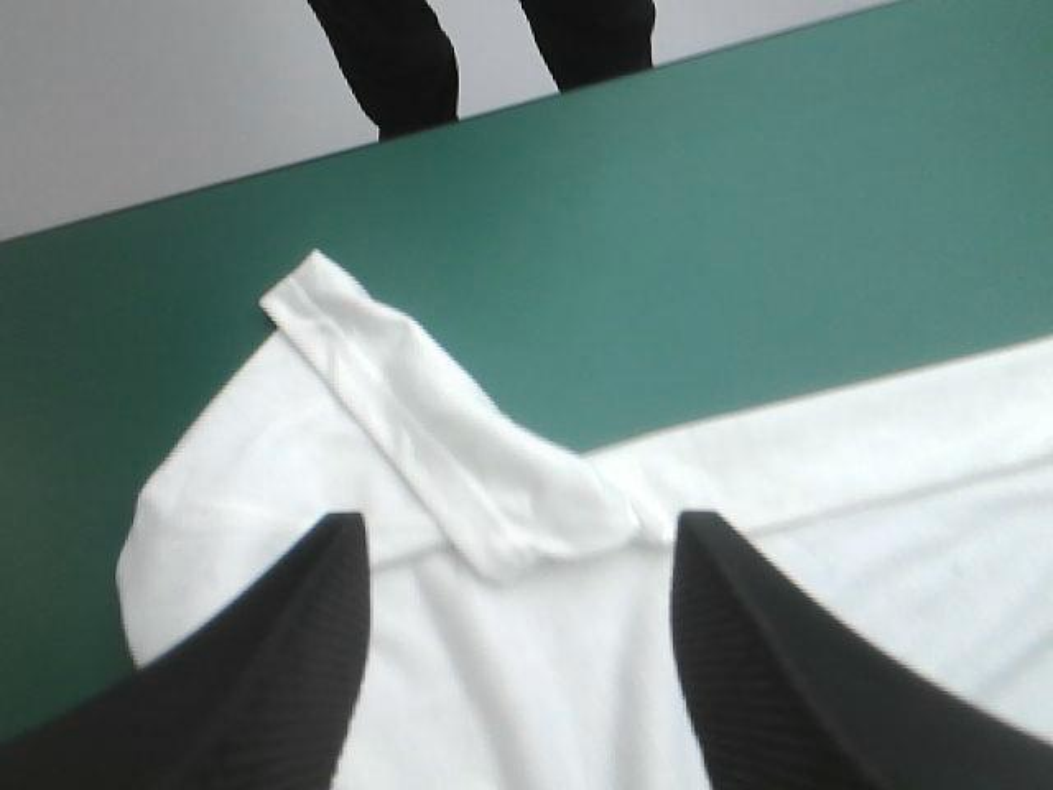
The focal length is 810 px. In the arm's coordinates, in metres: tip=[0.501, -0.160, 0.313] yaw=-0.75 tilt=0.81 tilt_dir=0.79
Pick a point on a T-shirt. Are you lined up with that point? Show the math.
T-shirt: pixel (520, 670)
Where the gripper would land if it went straight down: (514, 682)
Offset right in the picture ~ 0.003 m
Offset up in the picture ~ 0.004 m
Picture right, in the arm's axes = (cos(yaw), sin(yaw)) = (cos(-0.75), sin(-0.75)) = (0.732, -0.682)
Picture up, in the arm's axes = (-sin(yaw), cos(yaw)) = (0.682, 0.732)
Move = offset right * picture right + offset up * picture up = 0.003 * (0.732, -0.682) + 0.004 * (0.682, 0.732) = (0.005, 0.001) m
New position = tip + move = (0.501, -0.160) + (0.005, 0.001) = (0.506, -0.159) m
Length of the move = sqrt(0.005**2 + 0.001**2) = 0.005 m
Lined up (within 0.02 m)? 0.005 < 0.02, so yes
